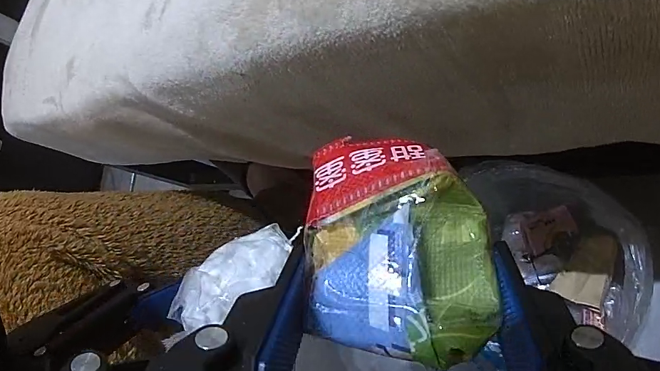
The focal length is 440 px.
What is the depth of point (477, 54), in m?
0.158
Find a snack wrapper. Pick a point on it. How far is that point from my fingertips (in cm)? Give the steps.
Where the fingertips would meet: at (399, 269), depth ≈ 12.9 cm
Snack wrapper: at (403, 278), depth ≈ 9.6 cm
Ahead = object depth - fingertip depth = 9.6 - 12.9 = -3.3 cm
Right of the fingertips ≈ 0.1 cm
Down from the fingertips ≈ -0.7 cm
Distance = sqrt(ahead^2 + right^2 + down^2) = sqrt((-3.3)^2 + 0.1^2 + (-0.7)^2) = 3.4 cm
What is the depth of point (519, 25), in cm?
13.8
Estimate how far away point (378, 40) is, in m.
0.159
